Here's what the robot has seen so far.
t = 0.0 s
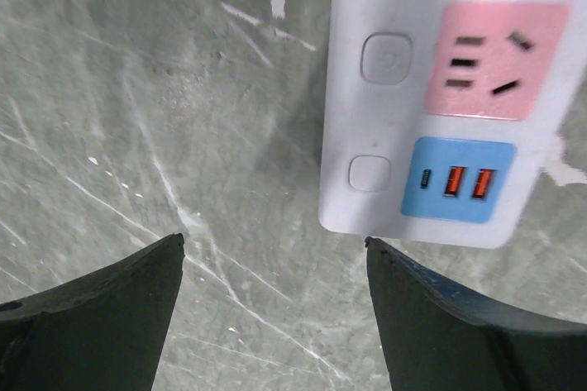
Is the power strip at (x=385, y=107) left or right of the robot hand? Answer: right
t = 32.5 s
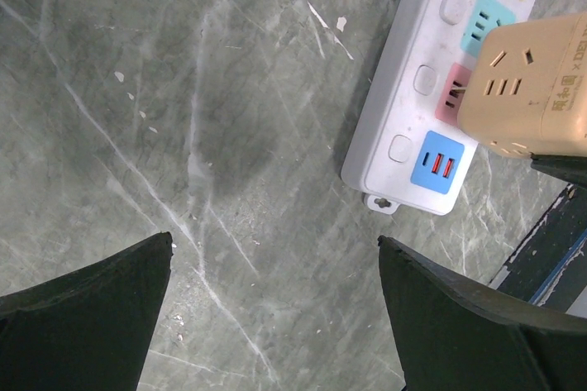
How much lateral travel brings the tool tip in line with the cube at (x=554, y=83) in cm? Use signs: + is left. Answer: -11.9
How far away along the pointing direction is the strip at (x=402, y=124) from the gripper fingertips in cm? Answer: 8.6
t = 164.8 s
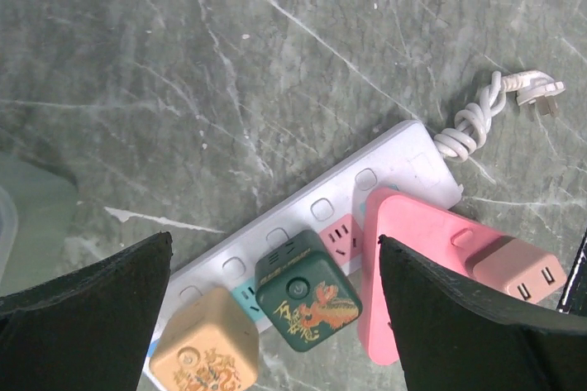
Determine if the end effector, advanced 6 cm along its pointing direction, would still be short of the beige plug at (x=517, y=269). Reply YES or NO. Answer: NO
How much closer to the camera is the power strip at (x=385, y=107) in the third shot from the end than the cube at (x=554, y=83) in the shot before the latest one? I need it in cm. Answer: 2.9
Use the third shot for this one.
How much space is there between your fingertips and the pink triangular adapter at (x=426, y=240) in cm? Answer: 15.3
